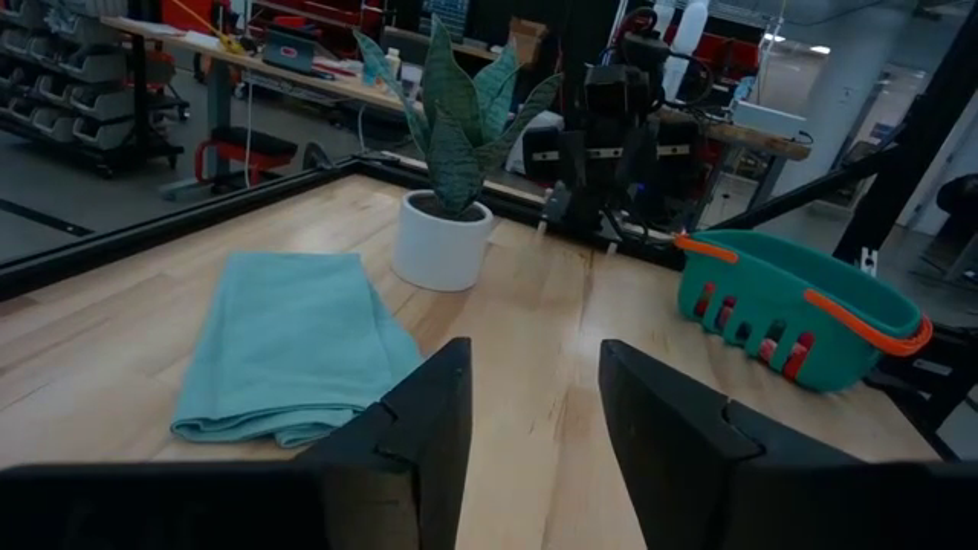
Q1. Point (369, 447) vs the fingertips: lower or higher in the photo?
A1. Lower

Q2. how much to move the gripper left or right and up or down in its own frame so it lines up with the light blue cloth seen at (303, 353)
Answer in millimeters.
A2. Left by 142 mm, down by 109 mm

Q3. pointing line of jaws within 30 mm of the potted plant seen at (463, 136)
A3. Nope

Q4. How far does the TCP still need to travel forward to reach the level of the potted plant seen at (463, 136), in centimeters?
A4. About 34 cm

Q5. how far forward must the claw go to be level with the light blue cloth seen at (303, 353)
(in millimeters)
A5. About 206 mm

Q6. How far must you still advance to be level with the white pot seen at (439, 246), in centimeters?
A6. About 36 cm

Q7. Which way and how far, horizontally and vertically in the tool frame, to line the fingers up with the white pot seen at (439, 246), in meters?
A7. Left by 0.06 m, down by 0.08 m

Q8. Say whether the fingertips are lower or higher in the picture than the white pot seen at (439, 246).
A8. Lower

